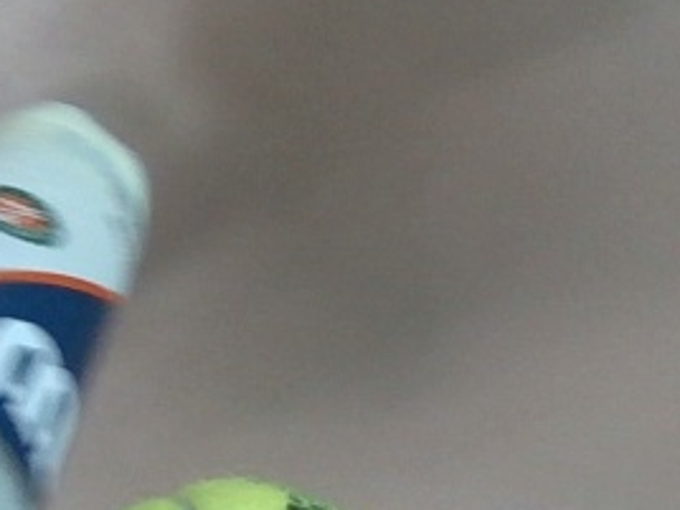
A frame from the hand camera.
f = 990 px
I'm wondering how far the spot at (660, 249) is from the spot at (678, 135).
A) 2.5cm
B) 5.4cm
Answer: B)
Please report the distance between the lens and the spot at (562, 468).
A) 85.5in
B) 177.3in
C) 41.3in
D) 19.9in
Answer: D)
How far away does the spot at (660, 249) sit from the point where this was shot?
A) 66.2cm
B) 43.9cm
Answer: B)
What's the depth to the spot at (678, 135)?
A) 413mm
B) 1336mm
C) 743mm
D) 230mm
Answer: A)
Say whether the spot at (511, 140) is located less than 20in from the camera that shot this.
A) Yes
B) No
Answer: A)
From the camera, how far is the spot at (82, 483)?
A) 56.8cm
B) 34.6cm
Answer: A)
